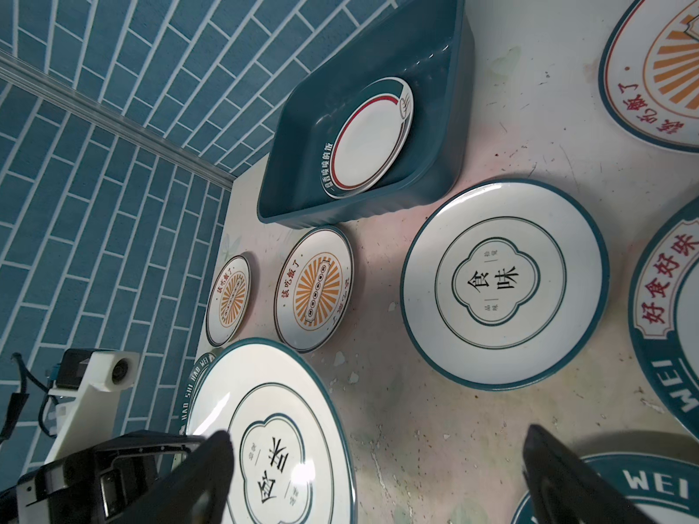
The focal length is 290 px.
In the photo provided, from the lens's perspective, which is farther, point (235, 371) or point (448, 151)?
point (448, 151)

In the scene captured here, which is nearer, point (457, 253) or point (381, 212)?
point (457, 253)

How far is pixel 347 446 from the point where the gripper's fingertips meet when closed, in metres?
0.09

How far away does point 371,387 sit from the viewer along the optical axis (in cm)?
33.2

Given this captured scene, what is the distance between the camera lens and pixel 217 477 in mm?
86

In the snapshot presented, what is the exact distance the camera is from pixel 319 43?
52.8 cm

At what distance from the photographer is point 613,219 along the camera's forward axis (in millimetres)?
217

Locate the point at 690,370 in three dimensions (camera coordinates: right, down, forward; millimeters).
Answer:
(208, 62, 159)

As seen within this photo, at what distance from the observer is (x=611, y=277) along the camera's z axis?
20.8cm

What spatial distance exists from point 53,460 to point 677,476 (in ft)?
1.36

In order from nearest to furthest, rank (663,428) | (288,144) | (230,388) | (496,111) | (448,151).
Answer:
(663,428), (230,388), (448,151), (496,111), (288,144)

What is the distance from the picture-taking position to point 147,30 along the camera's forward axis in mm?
550

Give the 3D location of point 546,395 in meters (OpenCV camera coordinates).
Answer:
(0.154, 0.098, 0.215)

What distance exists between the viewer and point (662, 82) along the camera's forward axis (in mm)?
216

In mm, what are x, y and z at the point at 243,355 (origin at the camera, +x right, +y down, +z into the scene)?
(-82, 70, 238)

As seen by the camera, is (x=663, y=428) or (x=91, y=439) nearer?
(x=663, y=428)

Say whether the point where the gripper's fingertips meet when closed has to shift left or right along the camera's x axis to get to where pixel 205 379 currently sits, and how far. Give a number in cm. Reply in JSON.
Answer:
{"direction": "left", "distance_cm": 13.0}

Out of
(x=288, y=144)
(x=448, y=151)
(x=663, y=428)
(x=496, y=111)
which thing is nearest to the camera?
(x=663, y=428)

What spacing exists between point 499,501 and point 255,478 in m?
0.19

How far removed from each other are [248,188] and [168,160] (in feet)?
0.75

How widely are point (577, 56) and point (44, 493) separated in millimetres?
539

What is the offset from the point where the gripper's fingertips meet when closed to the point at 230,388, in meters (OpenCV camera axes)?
(-0.105, 0.045, 0.159)

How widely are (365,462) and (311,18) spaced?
0.60 meters

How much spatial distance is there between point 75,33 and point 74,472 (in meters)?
0.68

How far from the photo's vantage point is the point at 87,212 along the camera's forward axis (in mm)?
682

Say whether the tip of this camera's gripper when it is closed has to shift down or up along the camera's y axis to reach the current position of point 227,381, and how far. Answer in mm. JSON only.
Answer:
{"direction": "down", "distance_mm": 40}

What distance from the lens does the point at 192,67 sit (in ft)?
1.97
